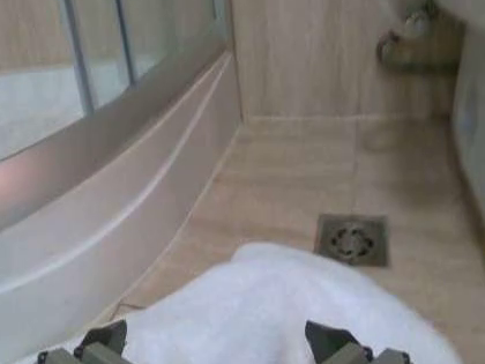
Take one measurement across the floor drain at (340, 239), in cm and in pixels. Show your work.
True size ≈ 10.5 cm
Opposite edges: (316, 238), (387, 241)
Size in pixels = √((387 − 316)² + (241 − 238)²) = 71 px
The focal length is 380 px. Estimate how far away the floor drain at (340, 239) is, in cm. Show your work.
Depth = focal length × true size ÷ size in pixels = 380 × 10.5 ÷ 71 = 56.2 cm
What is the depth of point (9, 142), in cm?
82.9
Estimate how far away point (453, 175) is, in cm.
65.2
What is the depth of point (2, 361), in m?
0.466
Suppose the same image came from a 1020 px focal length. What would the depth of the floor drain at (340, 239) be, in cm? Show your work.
Depth = focal length × true size ÷ size in pixels = 1020 × 10.5 ÷ 71 = 150.8 cm
